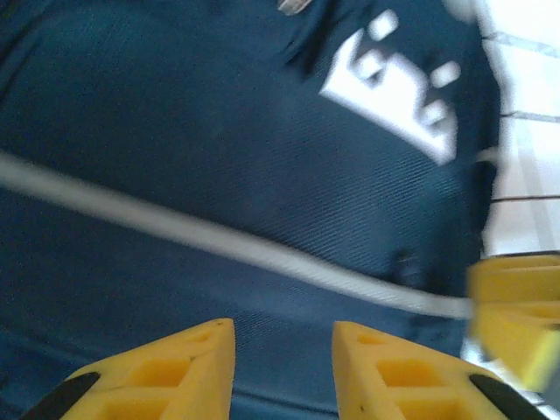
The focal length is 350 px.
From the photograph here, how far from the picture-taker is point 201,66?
0.17 meters

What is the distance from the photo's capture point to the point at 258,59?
18.9 cm

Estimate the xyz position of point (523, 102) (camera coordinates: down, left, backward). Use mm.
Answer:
(-133, -300, -418)

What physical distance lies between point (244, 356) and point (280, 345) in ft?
0.06

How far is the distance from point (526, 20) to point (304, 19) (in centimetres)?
42.3

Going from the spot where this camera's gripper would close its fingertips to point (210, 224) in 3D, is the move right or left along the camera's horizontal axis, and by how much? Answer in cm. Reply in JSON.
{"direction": "left", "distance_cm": 3.3}

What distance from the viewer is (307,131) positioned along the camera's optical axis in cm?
19.2

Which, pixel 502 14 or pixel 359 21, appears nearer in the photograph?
pixel 359 21

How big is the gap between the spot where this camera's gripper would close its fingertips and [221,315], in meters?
0.07

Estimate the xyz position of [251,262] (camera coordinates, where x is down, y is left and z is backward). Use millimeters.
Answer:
(24, 13, -165)

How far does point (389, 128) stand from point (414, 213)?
57 millimetres

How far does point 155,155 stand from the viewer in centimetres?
15.7

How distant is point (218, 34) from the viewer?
0.18m

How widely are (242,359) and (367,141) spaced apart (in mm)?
140

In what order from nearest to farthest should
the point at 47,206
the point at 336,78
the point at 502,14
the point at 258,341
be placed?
the point at 47,206
the point at 258,341
the point at 336,78
the point at 502,14

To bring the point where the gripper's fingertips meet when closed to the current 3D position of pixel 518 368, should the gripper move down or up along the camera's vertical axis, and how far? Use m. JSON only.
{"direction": "down", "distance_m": 0.036}

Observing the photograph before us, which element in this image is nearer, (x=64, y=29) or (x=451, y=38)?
(x=64, y=29)

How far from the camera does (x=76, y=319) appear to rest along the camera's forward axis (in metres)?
0.14

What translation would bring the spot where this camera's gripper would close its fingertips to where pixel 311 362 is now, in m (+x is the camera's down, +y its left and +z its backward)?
(0.043, -0.015, -0.083)

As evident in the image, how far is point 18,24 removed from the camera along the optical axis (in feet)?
0.48

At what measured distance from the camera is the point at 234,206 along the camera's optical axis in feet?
0.55

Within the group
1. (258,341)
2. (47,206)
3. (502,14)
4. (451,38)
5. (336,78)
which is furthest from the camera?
(502,14)

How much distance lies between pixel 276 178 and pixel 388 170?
0.243 ft

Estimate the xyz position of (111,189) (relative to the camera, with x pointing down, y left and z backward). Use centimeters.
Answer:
(-1.0, 7.1, -14.7)

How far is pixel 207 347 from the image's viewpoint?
0.07 metres

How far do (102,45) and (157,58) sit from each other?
0.077 ft

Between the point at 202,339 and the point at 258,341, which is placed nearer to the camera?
the point at 202,339
